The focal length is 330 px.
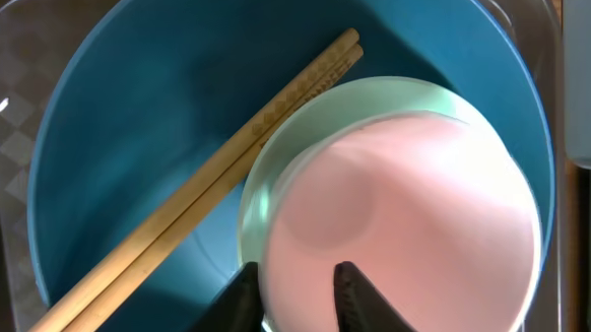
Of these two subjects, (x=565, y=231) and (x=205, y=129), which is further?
(x=565, y=231)

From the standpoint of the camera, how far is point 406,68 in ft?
0.528

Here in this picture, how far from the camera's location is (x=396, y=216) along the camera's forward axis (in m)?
0.143

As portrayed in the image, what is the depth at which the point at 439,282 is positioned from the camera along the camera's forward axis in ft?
0.427

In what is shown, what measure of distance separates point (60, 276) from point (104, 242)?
21 millimetres

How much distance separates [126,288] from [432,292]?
113mm

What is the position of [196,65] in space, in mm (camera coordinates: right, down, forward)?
(-43, -44, 143)

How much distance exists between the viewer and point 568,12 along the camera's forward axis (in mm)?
192

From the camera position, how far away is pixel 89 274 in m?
0.108

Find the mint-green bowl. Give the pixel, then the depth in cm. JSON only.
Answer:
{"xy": [376, 93], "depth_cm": 12.3}

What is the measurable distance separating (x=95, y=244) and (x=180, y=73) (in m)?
0.076

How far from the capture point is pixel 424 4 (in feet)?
0.444

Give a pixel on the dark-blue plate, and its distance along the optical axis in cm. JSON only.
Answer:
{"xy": [121, 131], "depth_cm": 13.1}

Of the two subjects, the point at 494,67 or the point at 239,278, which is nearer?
the point at 239,278

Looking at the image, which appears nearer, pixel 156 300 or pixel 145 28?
pixel 145 28

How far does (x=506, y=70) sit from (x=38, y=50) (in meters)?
0.206

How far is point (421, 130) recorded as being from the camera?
0.109 metres

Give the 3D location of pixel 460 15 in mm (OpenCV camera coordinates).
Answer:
(68, -62, 134)

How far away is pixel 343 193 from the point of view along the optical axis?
0.142 metres
